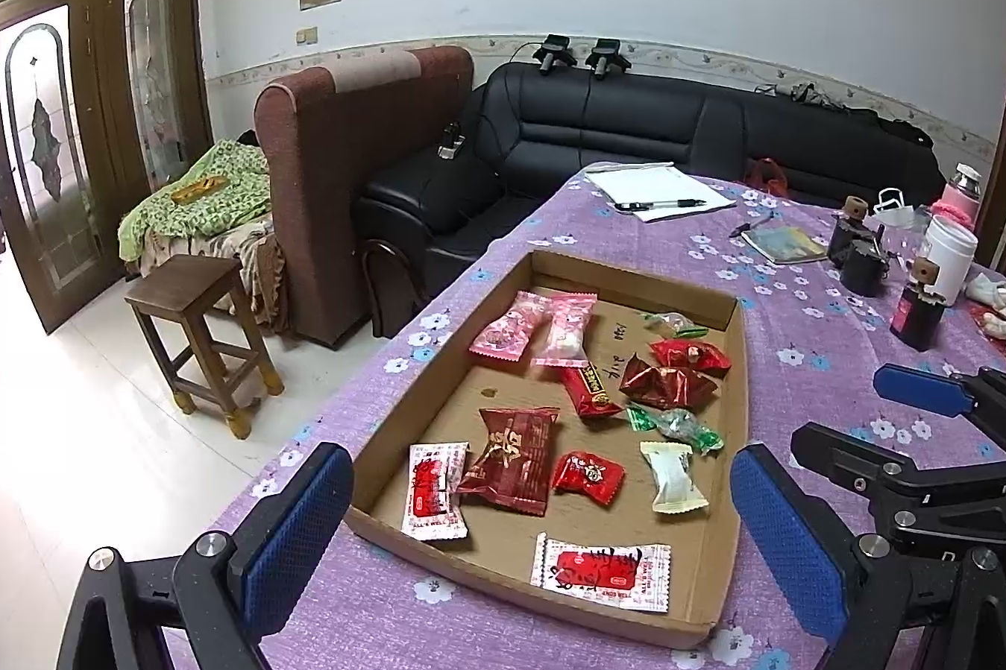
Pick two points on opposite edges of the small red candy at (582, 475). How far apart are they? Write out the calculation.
Actual span ≈ 4.0 cm
Opposite edges: (556, 467), (621, 488)
Span in the image = √((621 - 556)² + (488 - 467)²) = 68 px
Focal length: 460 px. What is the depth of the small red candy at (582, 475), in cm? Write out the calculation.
Depth = focal length · actual span / span in the image = 460 · 4.0 / 68 = 27.1 cm
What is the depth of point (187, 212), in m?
1.508
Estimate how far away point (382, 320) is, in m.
1.554
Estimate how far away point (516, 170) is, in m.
1.591
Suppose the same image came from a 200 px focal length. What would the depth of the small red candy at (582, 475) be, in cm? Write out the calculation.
Depth = focal length · actual span / span in the image = 200 · 4.0 / 68 = 11.8 cm
